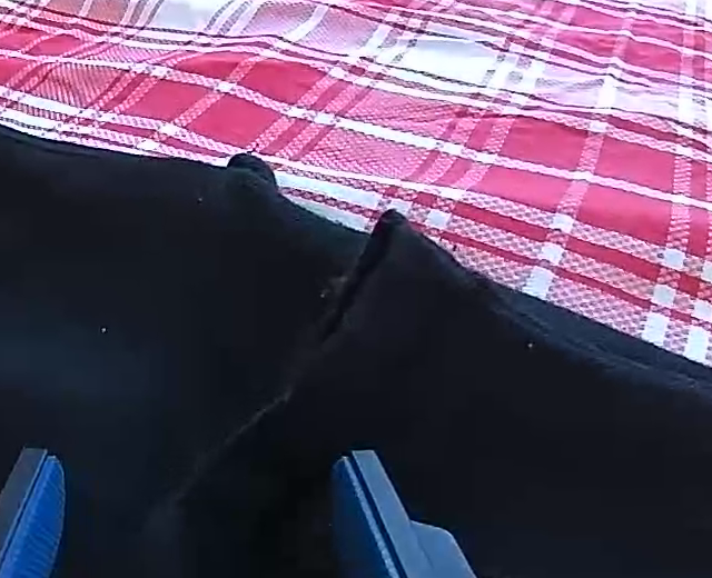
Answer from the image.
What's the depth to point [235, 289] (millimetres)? It's 186mm away.
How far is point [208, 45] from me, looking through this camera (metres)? 0.345m.
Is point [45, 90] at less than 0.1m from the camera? no
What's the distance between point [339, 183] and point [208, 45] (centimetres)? That's roughly 15.1cm.
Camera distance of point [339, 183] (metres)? The camera is 0.249m from point [339, 183].
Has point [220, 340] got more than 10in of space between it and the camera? no
